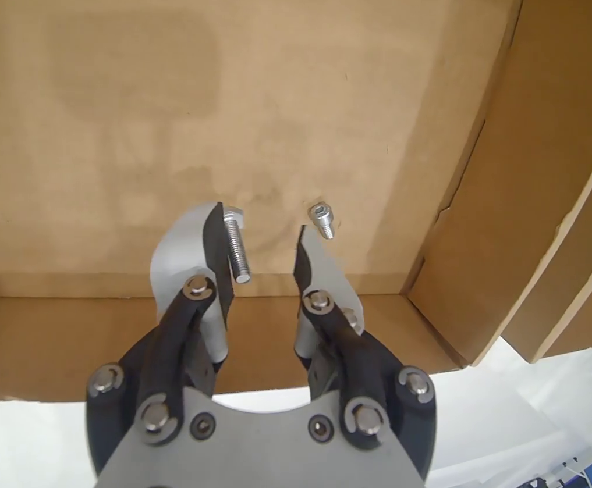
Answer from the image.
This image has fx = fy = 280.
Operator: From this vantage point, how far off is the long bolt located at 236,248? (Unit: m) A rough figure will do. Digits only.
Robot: 0.12
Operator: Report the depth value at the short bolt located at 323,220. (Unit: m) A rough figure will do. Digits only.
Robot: 0.16
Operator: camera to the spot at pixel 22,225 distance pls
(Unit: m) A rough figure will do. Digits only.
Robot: 0.12
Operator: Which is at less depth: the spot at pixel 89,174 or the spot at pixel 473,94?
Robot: spot at pixel 89,174
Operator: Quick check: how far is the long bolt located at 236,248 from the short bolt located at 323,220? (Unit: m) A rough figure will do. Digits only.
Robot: 0.06
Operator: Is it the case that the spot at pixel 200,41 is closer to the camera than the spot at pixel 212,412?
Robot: no
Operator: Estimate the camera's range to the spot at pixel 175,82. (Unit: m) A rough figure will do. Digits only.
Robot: 0.12
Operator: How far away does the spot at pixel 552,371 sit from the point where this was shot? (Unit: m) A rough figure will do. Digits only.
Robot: 0.41
